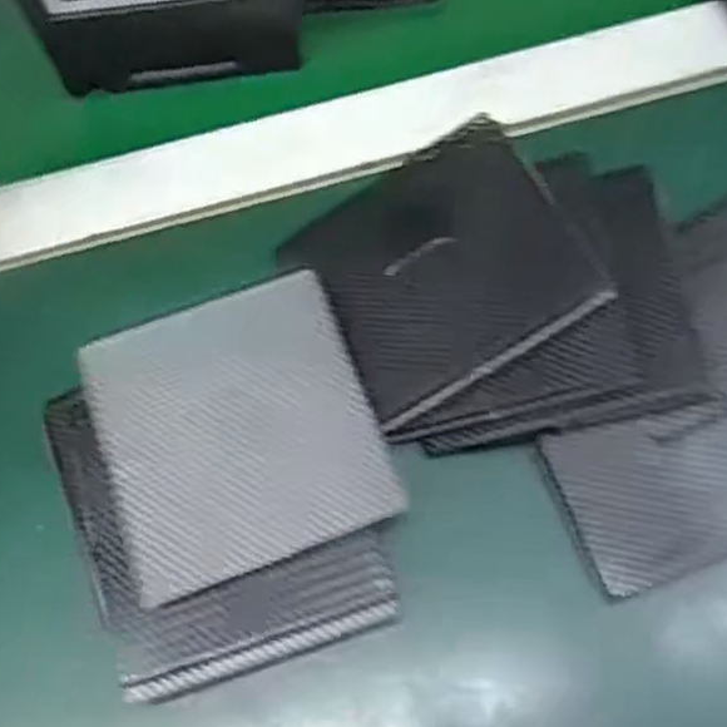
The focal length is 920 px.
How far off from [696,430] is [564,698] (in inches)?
5.96

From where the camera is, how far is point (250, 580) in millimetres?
332

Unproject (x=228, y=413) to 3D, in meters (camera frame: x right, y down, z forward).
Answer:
(-0.052, 0.019, 0.357)

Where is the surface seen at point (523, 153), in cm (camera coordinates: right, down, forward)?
(6.5, -8.5, 37.0)

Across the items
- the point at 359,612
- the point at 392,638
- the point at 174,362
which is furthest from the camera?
the point at 392,638

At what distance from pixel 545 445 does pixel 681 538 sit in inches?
2.33

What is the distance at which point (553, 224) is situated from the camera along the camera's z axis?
13.99 inches

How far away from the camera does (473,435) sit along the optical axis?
35.5cm

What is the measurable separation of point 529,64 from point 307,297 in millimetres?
168

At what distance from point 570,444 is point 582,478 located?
13 millimetres

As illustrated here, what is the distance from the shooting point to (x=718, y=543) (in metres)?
0.334

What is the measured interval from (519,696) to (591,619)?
0.050m

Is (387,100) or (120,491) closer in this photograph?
(120,491)

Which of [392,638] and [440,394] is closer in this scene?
[440,394]

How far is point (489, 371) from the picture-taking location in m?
0.350

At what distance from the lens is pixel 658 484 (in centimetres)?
33.9

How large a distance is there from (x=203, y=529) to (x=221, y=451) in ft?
0.098

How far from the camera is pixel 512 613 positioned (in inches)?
17.27

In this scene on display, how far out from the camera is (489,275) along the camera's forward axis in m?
0.361

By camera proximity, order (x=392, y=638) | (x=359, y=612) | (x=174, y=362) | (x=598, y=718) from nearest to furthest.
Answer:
1. (x=359, y=612)
2. (x=174, y=362)
3. (x=598, y=718)
4. (x=392, y=638)

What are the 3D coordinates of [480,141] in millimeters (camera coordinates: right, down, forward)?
(49, -93, 380)

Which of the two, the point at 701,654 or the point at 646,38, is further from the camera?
the point at 646,38

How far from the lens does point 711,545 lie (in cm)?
33.5
